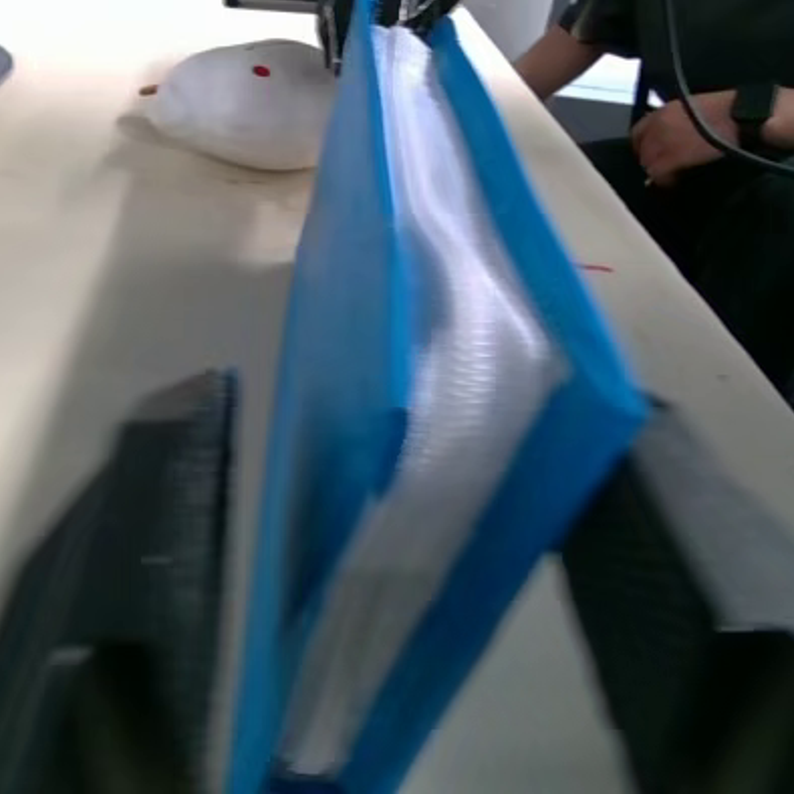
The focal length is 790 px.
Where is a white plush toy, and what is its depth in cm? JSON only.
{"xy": [242, 103], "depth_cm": 27.7}
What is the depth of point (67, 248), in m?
0.243
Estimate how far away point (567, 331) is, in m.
0.074
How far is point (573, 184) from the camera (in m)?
0.335
